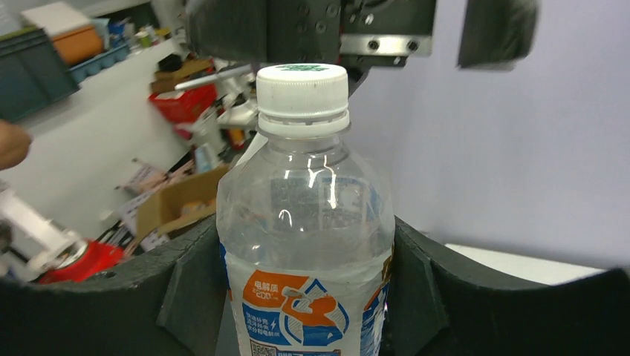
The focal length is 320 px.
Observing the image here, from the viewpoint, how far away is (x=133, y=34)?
2.355 metres

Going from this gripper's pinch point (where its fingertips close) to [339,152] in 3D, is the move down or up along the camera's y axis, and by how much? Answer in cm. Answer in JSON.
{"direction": "up", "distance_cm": 2.6}

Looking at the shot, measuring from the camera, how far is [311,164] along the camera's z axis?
0.099 m

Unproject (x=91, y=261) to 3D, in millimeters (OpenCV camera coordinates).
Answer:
(-562, 213, 809)

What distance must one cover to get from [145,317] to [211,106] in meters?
2.754

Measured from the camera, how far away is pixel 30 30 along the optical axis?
1620 mm

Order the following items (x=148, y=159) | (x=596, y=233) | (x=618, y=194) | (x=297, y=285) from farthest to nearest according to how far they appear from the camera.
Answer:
1. (x=148, y=159)
2. (x=596, y=233)
3. (x=618, y=194)
4. (x=297, y=285)

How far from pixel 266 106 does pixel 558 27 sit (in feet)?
1.709

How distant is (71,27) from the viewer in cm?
185.4

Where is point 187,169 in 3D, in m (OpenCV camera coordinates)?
(-1.024, -0.067, 2.637)

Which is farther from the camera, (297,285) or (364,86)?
(364,86)

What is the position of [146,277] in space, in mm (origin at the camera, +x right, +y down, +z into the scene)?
(-37, 23, 72)

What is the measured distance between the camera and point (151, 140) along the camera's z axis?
8.029 feet

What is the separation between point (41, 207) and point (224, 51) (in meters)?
2.285

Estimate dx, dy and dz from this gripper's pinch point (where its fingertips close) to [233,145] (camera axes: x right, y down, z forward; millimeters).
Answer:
(-667, -289, 2588)

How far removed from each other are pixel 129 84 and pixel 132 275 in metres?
2.592

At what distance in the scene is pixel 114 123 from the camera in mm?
2157

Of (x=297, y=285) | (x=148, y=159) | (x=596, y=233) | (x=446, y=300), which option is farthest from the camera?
(x=148, y=159)

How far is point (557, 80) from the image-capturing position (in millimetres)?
475

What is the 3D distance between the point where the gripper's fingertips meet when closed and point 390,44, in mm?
100

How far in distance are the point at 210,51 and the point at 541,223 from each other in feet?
2.405

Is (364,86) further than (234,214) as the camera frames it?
Yes

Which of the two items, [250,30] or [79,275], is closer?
[250,30]

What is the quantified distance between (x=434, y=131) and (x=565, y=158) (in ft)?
0.714

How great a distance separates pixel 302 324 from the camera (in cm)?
9.8

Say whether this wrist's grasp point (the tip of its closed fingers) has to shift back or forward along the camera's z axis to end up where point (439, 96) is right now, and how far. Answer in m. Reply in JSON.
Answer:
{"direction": "forward", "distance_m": 0.406}

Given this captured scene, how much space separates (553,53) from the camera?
456 mm
